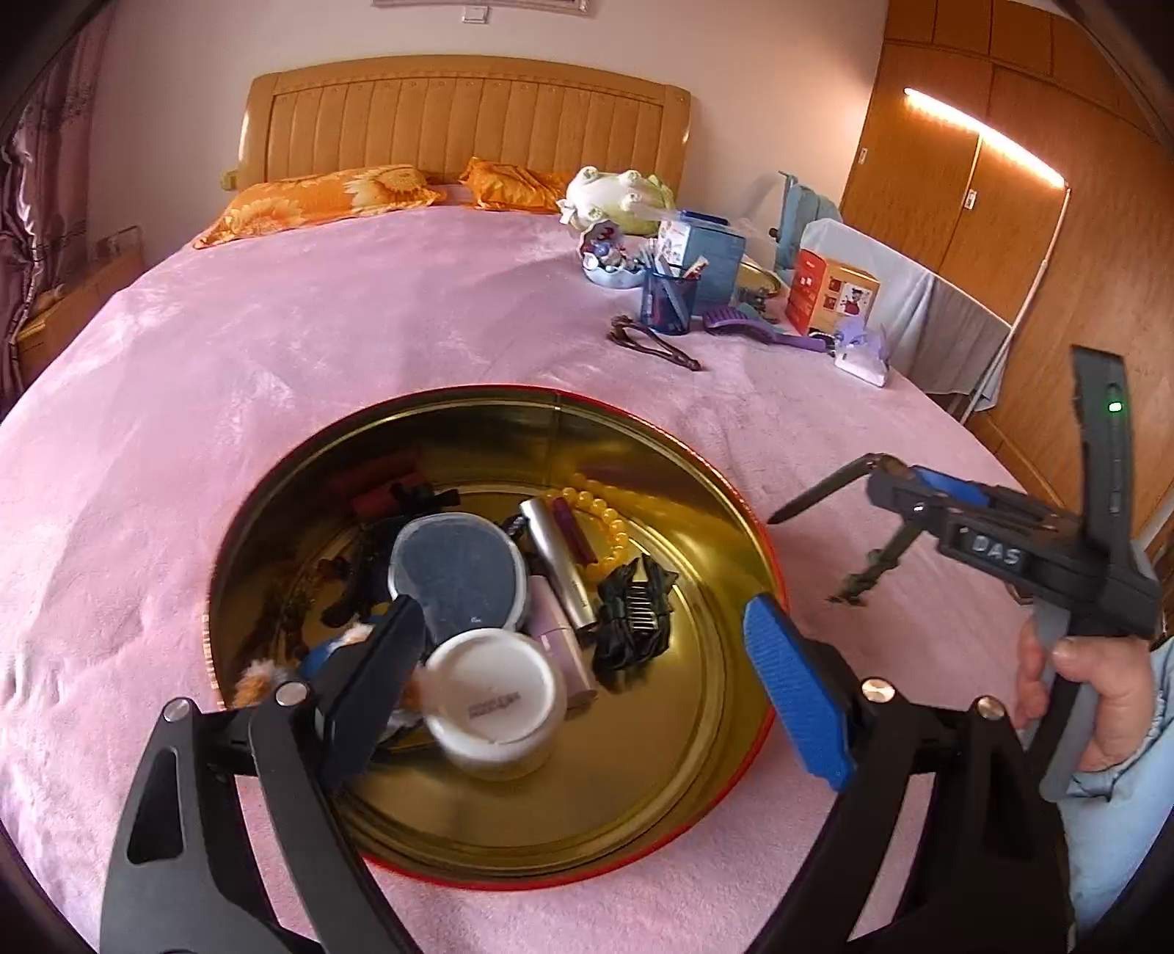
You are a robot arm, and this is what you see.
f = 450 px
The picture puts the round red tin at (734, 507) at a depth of 23.1 cm.
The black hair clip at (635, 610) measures 3.9 cm across.
